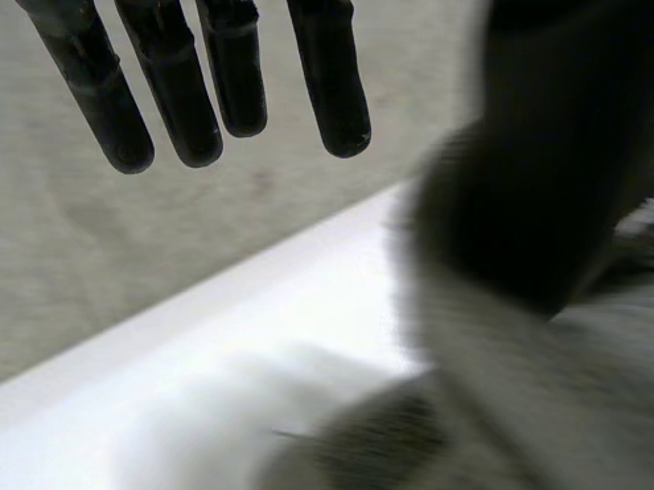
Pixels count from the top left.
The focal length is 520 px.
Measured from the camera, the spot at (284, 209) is 599 mm away.
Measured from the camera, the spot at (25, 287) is 463 mm away.
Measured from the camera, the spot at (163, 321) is 450 mm away.
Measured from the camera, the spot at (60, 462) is 263 mm away.
